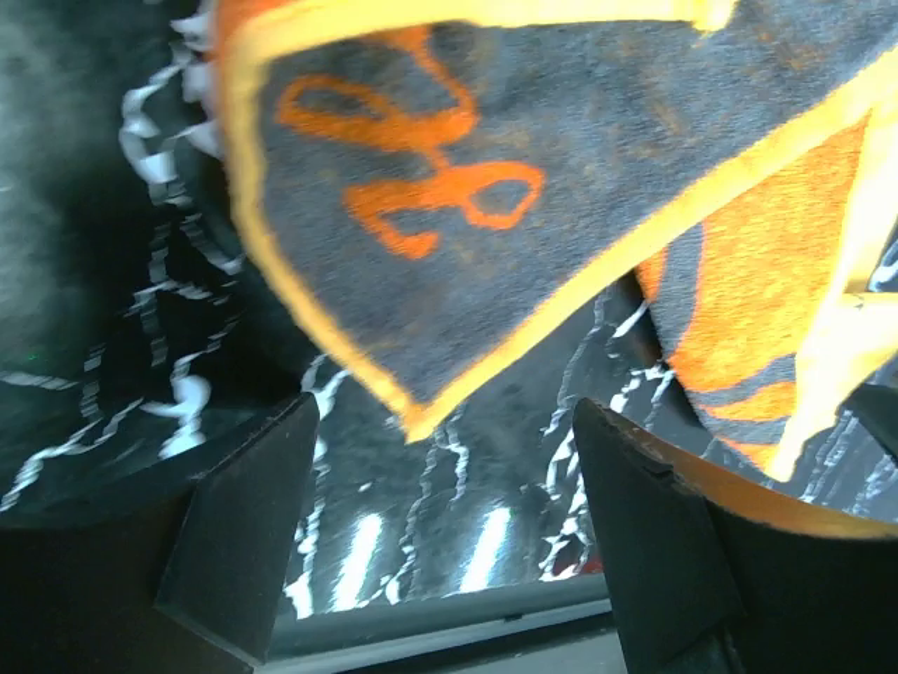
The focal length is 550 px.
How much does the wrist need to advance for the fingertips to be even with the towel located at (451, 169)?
4cm.
